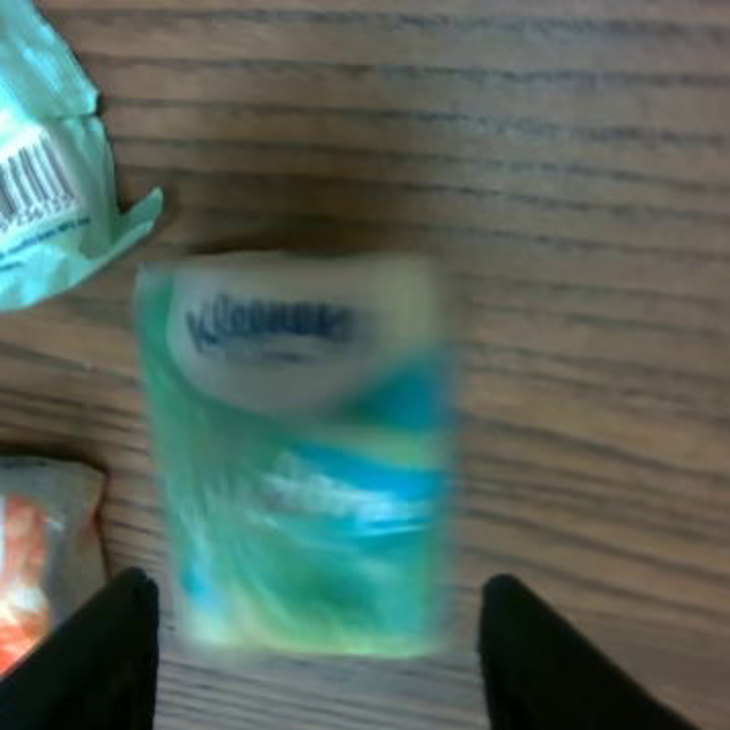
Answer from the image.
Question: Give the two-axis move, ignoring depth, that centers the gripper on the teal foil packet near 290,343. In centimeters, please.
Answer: Translate 1 cm left and 3 cm up.

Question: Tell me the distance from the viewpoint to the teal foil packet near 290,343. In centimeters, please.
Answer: 10 cm, roughly.

